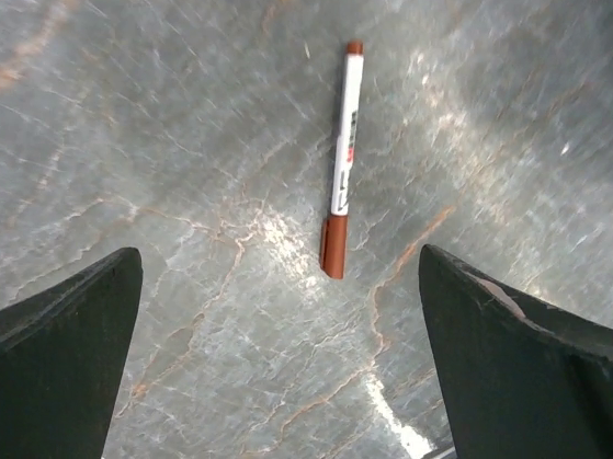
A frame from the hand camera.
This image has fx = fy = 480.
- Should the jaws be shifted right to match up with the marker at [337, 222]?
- Yes
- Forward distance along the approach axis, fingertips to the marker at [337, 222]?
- Roughly 9.3 centimeters
